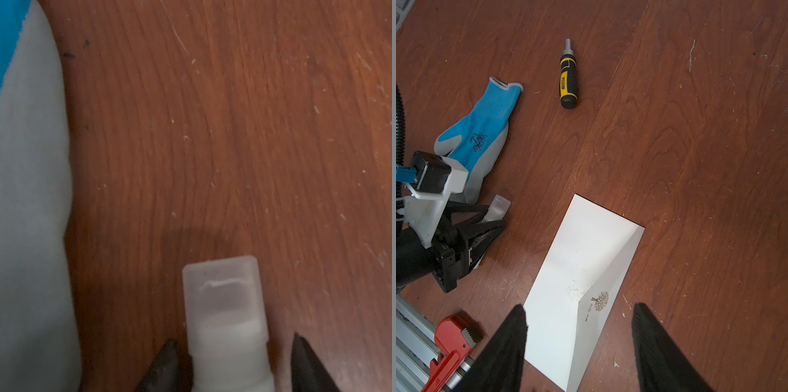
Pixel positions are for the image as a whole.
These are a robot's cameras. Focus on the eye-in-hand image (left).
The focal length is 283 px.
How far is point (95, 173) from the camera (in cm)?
10.7
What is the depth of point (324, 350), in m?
0.108
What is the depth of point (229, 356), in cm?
8.2
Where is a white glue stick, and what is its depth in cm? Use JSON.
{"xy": [223, 321], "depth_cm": 8.3}
